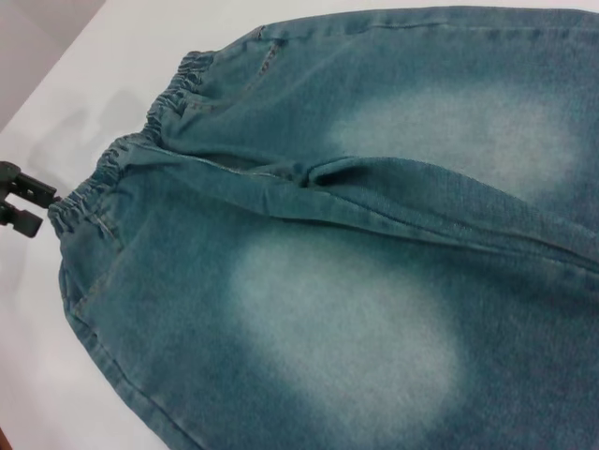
- Which would the camera see as farther away: the point at <3, 112> or the point at <341, 400>?
= point at <3, 112>
- Which is further off, the point at <219, 32> or the point at <416, 153>?
= point at <219, 32>
- If you measured from the camera, would the point at <71, 353> or the point at <307, 412> be closer?
= point at <307, 412>
- camera to the point at <77, 205> distance pls
(in centimetres)
= 52.0
